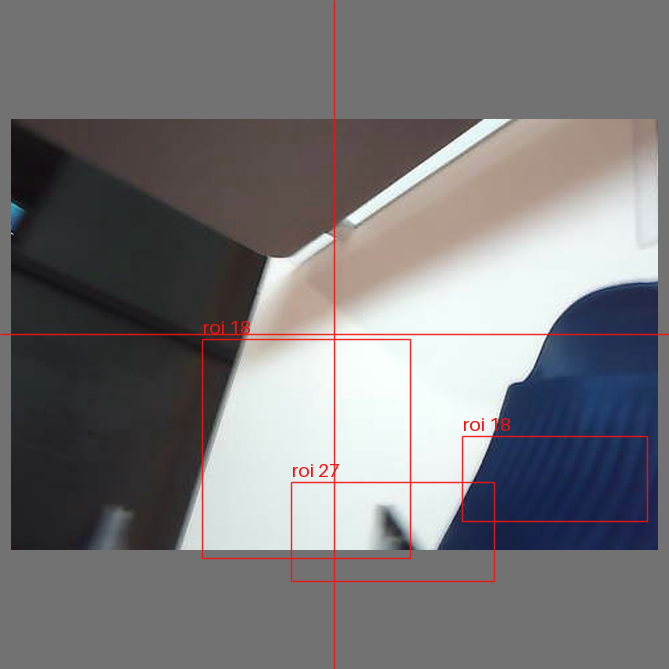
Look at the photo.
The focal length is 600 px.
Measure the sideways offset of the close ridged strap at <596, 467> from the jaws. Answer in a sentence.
Relative to the jaws, the side-to-side position of the close ridged strap at <596, 467> is 9.3 cm right.
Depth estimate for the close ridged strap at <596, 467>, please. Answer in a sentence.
The close ridged strap at <596, 467> sits 17.9 cm from the camera.
